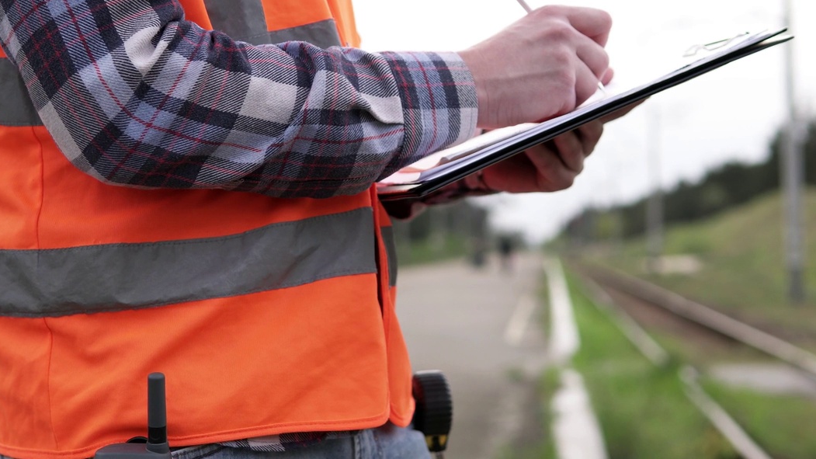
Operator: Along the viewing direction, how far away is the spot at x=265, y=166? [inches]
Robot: The spot at x=265, y=166 sits about 29.6 in away.
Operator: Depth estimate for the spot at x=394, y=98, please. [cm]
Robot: Roughly 78.2 cm.
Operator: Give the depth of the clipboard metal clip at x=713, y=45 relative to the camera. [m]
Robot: Roughly 0.884 m from the viewpoint.
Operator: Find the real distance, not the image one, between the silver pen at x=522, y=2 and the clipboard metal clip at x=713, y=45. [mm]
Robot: 137 mm or so.
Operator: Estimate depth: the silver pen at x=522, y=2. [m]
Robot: It's roughly 0.895 m from the lens.
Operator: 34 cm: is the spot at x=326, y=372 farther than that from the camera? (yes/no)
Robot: yes
